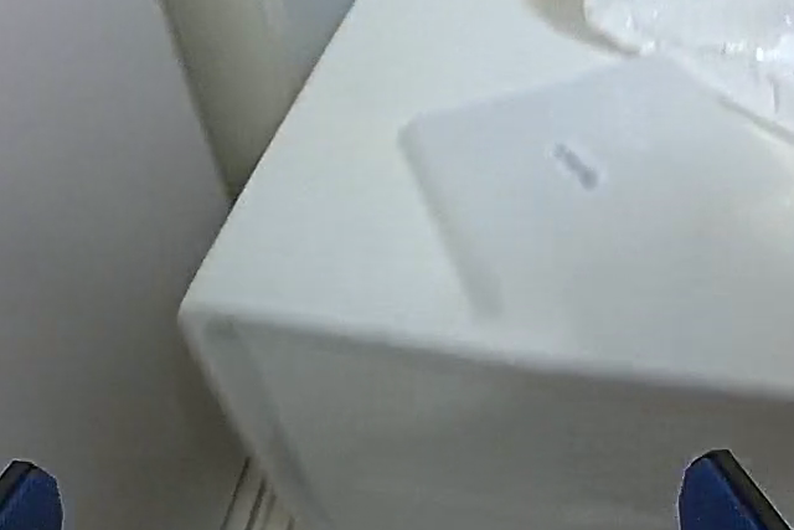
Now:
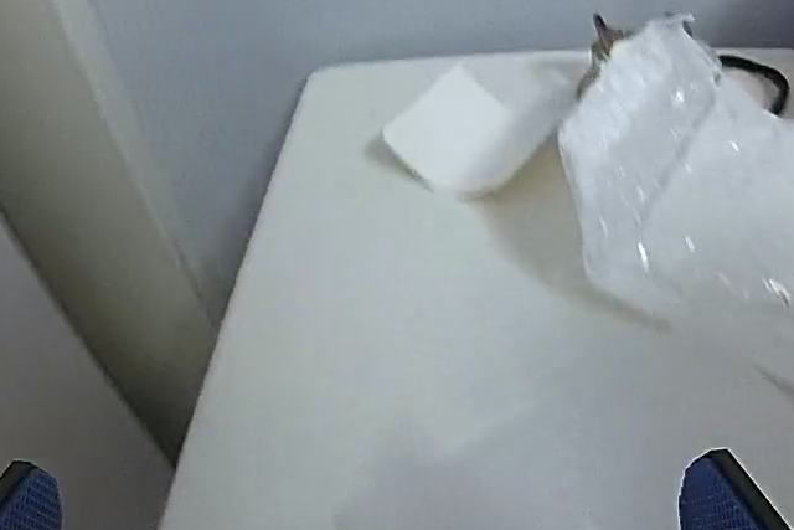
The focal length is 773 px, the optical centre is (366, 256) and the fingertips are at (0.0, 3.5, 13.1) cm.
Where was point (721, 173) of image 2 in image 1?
out of view
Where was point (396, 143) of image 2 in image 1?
out of view
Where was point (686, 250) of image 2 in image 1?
[660, 12]
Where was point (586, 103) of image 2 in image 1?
out of view
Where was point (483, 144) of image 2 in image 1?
out of view
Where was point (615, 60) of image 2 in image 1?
out of view
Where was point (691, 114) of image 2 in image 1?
out of view
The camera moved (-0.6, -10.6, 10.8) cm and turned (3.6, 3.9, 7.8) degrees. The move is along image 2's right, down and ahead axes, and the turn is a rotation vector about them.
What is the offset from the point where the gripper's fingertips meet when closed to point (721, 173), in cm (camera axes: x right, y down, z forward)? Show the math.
Match in image 1: out of view, so can't triangulate
Depth by eye ≈ 24.9 cm
Right of the camera ≈ 12.4 cm
Down from the camera ≈ -2.9 cm
From the fingertips = (right, down, depth) − fingertips = (12.4, -2.9, 24.9) − (0.0, 3.5, 13.1) = (12.4, -6.4, 11.8) cm
Between the fingers? no
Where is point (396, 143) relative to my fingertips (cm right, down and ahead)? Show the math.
Match in image 1: out of view, so can't triangulate
Depth by eye ≈ 31.0 cm
Right of the camera = (x − centre x) × depth / focal length = (396 − 366) × 31.0 / 773 = 1.2 cm
Down from the camera = (y − centre y) × depth / focal length = (143 − 256) × 31.0 / 773 = -4.5 cm
From the fingertips = (right, down, depth) − fingertips = (1.2, -4.5, 31.0) − (0.0, 3.5, 13.1) = (1.2, -8.0, 17.9) cm
Between the fingers? no
